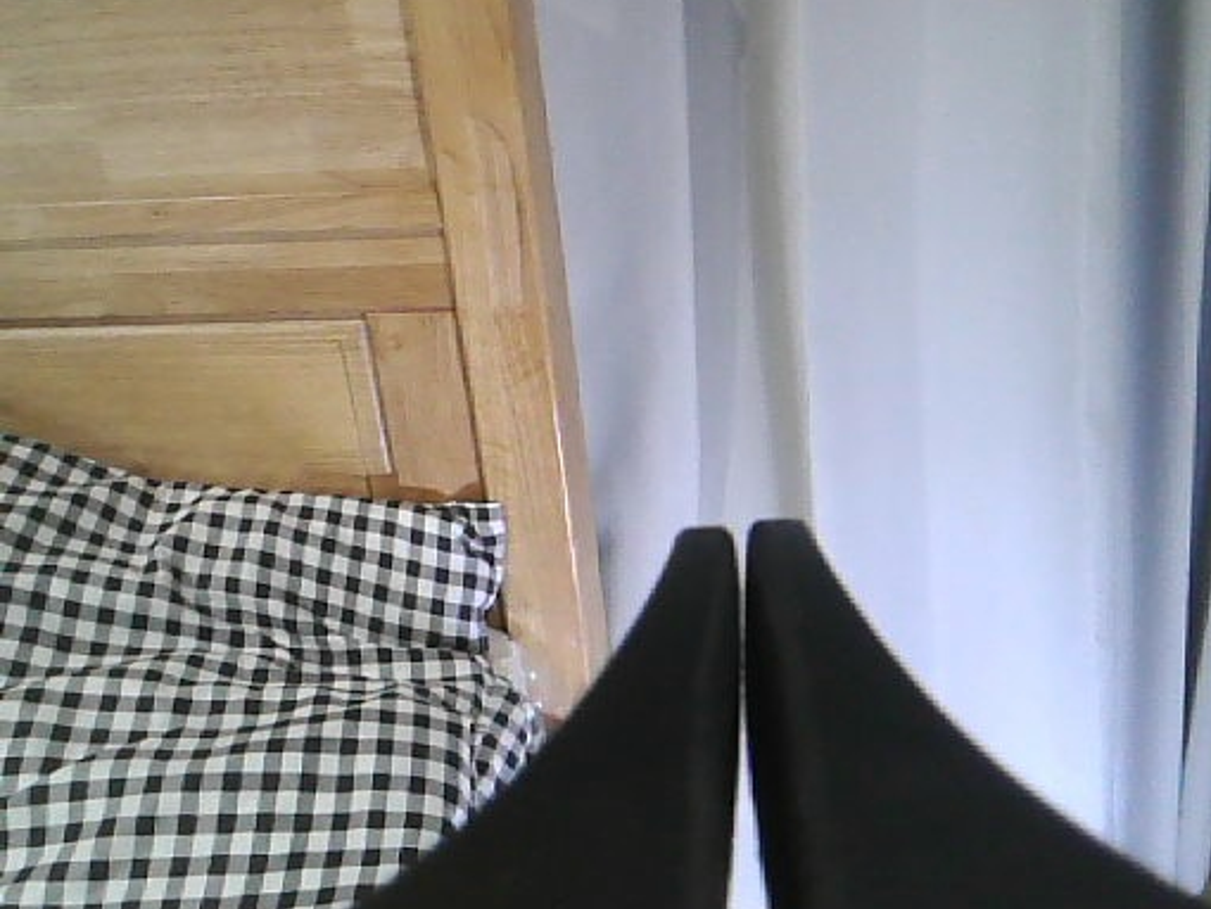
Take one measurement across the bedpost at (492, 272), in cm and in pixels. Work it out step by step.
True span ≈ 7.1 cm
Opposite edges: (452, 277), (560, 264)
Apparent span = √((560 − 452)² + (277 − 264)²) = 109 px
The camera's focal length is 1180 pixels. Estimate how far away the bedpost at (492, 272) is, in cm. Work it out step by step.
Distance from the camera = focal length × true span / apparent span = 1180 × 7.1 / 109 = 76.9 cm
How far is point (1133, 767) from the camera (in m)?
1.092
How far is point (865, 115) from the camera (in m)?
0.821
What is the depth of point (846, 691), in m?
0.085
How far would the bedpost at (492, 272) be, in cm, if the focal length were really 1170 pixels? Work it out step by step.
Distance from the camera = focal length × true span / apparent span = 1170 × 7.1 / 109 = 76.2 cm
